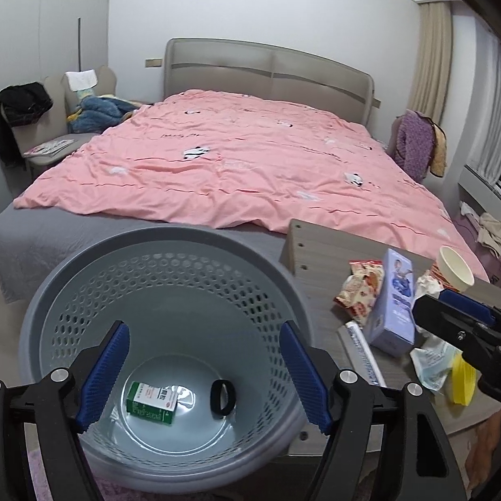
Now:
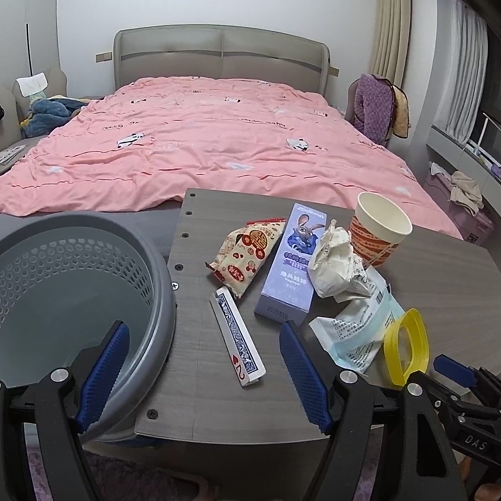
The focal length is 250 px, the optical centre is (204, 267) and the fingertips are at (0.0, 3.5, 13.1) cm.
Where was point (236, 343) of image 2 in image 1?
[366, 369]
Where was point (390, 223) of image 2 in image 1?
[461, 274]
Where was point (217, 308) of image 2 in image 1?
[347, 339]
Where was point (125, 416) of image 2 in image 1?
[287, 438]
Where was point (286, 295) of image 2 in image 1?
[400, 330]
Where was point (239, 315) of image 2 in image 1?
[367, 346]
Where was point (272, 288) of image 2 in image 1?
[390, 324]
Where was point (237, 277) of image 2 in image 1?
[362, 312]
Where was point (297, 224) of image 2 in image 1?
[394, 268]
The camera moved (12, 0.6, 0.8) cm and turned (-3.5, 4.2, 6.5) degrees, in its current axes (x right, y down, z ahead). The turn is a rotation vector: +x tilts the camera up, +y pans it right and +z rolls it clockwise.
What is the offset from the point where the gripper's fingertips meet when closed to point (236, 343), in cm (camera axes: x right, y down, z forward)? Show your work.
Match in image 1: (366, 369)
Lens distortion: too large to triangulate
Depth ≈ 19.0 cm
Right of the camera ≈ 2.5 cm
Down from the camera ≈ 6.0 cm
From the fingertips = (right, down, depth) - fingertips = (2.5, 6.0, 19.0) - (0.0, 3.5, 13.1) = (2.5, 2.5, 5.9) cm
Would closing now pinch that exact spot? no
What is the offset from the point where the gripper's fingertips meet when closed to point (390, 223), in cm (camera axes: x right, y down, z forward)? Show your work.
Match in image 1: (461, 274)
Lens distortion: too large to triangulate
Depth ≈ 22.6 cm
Right of the camera ≈ 21.5 cm
Down from the camera ≈ -5.0 cm
From the fingertips = (right, down, depth) - fingertips = (21.5, -5.0, 22.6) - (0.0, 3.5, 13.1) = (21.5, -8.5, 9.5) cm
Would closing now pinch that exact spot? no
